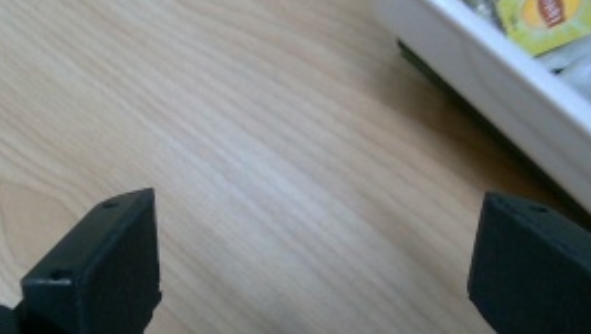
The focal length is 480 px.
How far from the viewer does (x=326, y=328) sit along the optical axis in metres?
0.140

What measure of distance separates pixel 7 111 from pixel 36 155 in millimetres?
26

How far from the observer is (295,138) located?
7.04 inches

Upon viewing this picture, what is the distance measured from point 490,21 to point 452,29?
4.4 cm

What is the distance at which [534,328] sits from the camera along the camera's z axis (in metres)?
0.080

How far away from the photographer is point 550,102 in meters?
0.113

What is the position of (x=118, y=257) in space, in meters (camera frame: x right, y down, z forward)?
(-0.028, 0.015, 0.075)

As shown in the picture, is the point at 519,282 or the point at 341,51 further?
the point at 341,51

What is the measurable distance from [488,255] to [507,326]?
0.045ft

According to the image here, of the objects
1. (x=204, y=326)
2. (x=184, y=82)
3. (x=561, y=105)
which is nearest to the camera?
(x=561, y=105)

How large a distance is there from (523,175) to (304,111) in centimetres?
8.2

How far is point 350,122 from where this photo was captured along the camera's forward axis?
0.185 metres

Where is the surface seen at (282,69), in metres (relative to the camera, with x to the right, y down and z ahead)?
(-0.006, -0.039, 0.198)

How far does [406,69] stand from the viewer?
203 millimetres

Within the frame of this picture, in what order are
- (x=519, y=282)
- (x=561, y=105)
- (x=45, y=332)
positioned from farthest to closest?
(x=561, y=105)
(x=519, y=282)
(x=45, y=332)

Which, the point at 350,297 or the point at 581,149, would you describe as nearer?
the point at 581,149

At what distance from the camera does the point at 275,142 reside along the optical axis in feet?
0.580

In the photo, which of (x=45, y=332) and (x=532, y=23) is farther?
(x=532, y=23)

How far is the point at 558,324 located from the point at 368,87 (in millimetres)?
135

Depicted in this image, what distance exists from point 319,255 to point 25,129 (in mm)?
116

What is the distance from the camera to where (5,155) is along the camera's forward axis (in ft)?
0.537

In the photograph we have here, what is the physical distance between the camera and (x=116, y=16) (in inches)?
8.21

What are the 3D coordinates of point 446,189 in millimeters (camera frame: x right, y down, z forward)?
(52, 8, 171)
